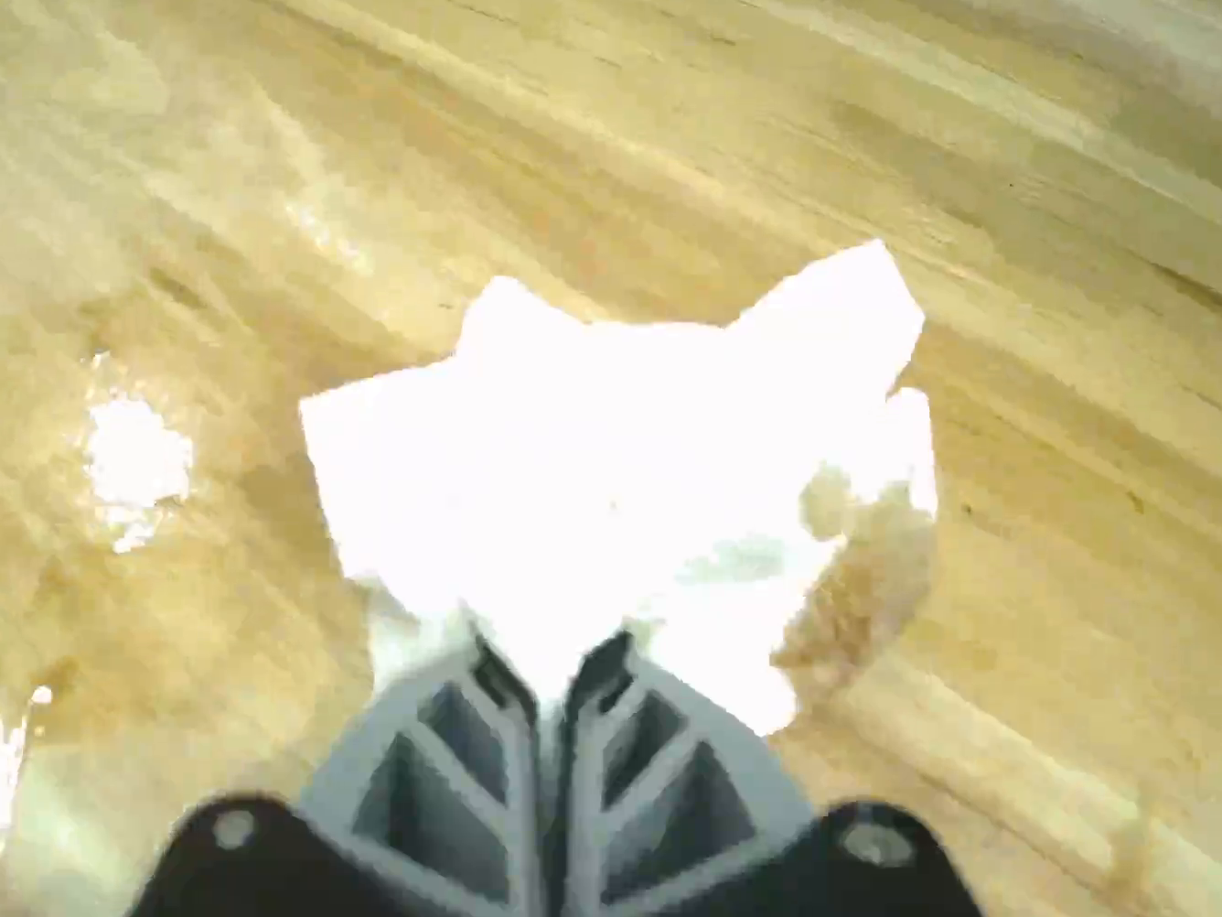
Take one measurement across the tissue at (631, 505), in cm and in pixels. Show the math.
Real size ≈ 8.5 cm
Edge pixels: (330, 534), (933, 476)
Apparent size = √((933 − 330)² + (534 − 476)²) = 606 px
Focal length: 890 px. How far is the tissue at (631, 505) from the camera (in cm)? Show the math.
Distance = focal length × real size ÷ apparent size = 890 × 8.5 ÷ 606 = 12.5 cm
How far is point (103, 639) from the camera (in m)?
0.117
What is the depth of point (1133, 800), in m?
0.117
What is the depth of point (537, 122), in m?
0.207
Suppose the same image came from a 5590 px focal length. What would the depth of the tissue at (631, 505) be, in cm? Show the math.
Distance = focal length × real size ÷ apparent size = 5590 × 8.5 ÷ 606 = 78.4 cm
